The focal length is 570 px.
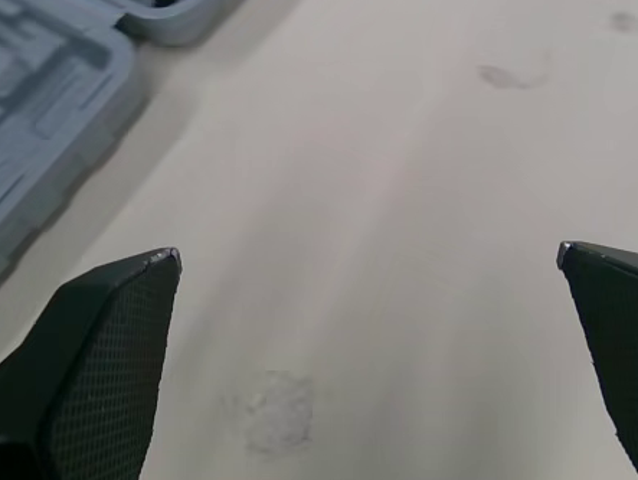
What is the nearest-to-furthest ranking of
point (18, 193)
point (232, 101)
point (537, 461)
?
point (537, 461) → point (18, 193) → point (232, 101)

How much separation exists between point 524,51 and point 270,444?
0.152 m

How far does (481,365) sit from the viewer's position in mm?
157

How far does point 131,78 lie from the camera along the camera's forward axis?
0.600 feet

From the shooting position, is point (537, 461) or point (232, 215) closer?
point (537, 461)

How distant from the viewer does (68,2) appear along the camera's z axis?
0.636ft

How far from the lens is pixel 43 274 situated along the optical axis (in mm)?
175

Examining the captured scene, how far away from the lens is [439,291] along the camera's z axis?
0.546 feet

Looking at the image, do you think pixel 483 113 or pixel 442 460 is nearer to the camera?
pixel 442 460

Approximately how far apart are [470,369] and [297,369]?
48mm

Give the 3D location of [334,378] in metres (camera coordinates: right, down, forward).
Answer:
(0.004, 0.039, 0.162)

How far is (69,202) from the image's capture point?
0.183m

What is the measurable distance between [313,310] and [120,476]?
97 mm

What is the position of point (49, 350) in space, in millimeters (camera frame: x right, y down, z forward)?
(-31, 13, 65)

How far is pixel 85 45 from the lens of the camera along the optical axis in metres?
0.190

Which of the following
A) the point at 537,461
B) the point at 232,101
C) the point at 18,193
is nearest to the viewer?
the point at 537,461

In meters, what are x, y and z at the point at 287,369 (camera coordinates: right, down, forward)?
(-0.009, 0.037, 0.164)

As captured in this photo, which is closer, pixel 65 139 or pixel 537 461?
pixel 537 461

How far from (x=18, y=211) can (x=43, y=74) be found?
54 mm

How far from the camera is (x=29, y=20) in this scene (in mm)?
196

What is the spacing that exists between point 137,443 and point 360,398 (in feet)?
0.286

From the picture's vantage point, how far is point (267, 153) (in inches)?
7.29

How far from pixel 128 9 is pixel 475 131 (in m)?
0.126
